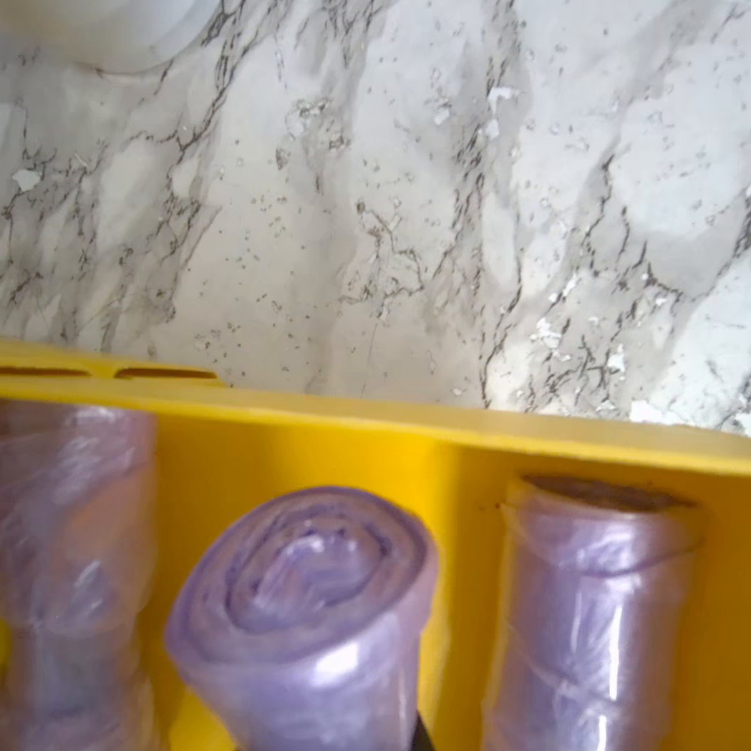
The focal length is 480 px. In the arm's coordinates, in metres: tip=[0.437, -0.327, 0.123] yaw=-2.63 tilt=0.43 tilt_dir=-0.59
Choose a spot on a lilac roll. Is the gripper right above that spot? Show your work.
Lilac roll: at (292, 688)
Going straight down, the gripper lands at: (378, 543)
Offset right in the picture ~ 0.004 m
Offset up in the picture ~ 0.026 m (measured in the arm's xy plane; from this camera angle, the point appears below the landing spot)
Picture right, in the arm's axes = (cos(yaw), sin(yaw)) = (cos(-2.63), sin(-2.63)) = (-0.872, -0.490)
Picture up, in the arm's axes = (-sin(yaw), cos(yaw)) = (0.490, -0.872)
Move = offset right * picture right + offset up * picture up = 0.004 * (-0.872, -0.490) + 0.026 * (0.490, -0.872) = (0.009, -0.025) m
Goal = tip + move = (0.437, -0.327) + (0.009, -0.025) = (0.446, -0.352) m
Distance to move = sqrt(0.009**2 + (-0.025)**2) = 0.027 m
Lined up (within 0.02 m)? 0.027 >= 0.02, so no
